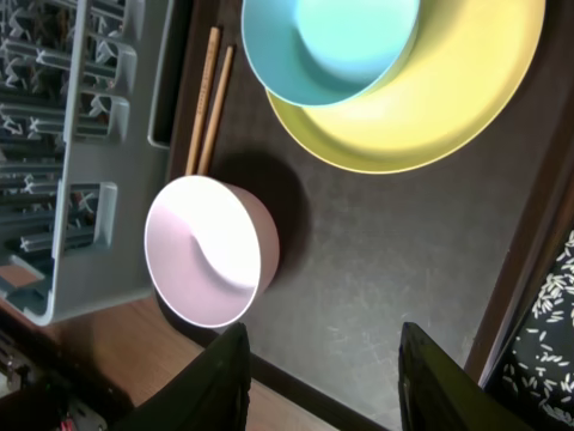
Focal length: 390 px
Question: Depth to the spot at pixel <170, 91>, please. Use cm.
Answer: Around 34.3 centimeters.

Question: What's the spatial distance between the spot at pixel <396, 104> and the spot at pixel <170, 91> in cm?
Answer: Around 19.6 centimeters.

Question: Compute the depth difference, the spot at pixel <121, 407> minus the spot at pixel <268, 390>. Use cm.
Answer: Around 12.6 centimeters.

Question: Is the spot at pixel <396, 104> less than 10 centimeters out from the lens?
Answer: No.

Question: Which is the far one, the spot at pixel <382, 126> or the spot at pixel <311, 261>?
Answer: The spot at pixel <311, 261>.

